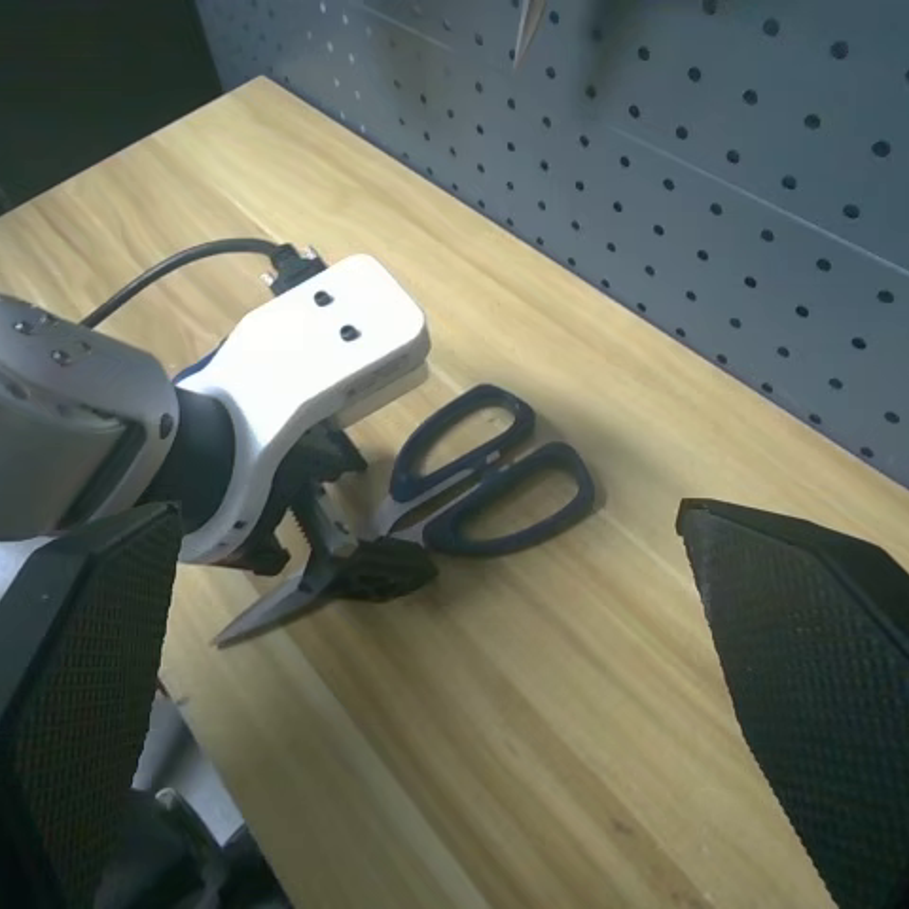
measured distance the black-handled scissors @ column 480, row 472 to the blue handle @ column 408, row 483: 3.3 centimeters
physical length of the blue handle @ column 408, row 483: 7.5 centimeters
distance from camera to the black-handled scissors @ column 480, row 472: 34.1 centimeters
